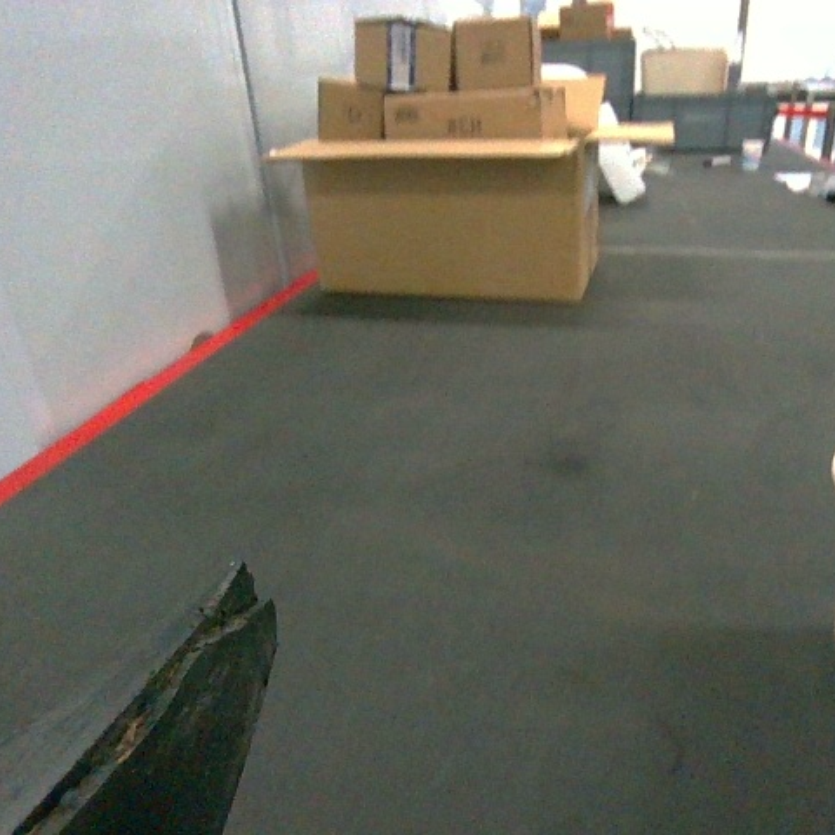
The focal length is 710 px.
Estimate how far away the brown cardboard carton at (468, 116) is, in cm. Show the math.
Physical size ≈ 28.1 cm
Edge pixels: (387, 121), (564, 111)
Size in the image = √((564 − 387)² + (121 − 111)²) = 177 px
Depth = focal length × physical size ÷ size in the image = 710 × 28.1 ÷ 177 = 112.7 cm
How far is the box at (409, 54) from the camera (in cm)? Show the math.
Physical size ≈ 14.7 cm
Edge pixels: (355, 54), (451, 54)
Size in the image = 451 − 355 = 96 px
Depth = focal length × physical size ÷ size in the image = 710 × 14.7 ÷ 96 = 108.7 cm
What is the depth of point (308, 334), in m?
1.050
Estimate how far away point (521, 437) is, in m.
0.752
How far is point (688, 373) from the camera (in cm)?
88.6
